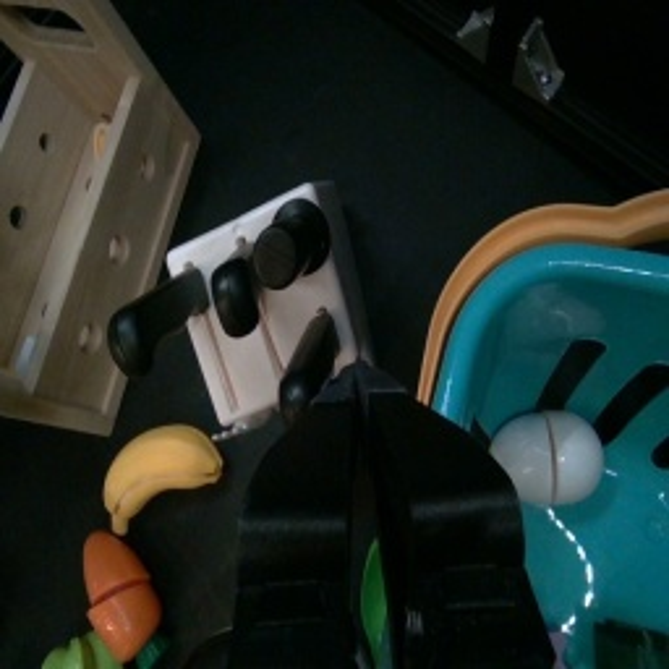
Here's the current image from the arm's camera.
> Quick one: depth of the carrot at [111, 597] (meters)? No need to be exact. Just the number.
0.26
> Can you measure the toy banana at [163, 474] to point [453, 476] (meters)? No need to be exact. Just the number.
0.25
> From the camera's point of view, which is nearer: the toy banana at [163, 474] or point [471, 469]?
point [471, 469]
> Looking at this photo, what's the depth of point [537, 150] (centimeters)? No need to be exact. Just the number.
29
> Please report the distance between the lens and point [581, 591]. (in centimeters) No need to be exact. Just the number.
23
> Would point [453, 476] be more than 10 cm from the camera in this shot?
No.
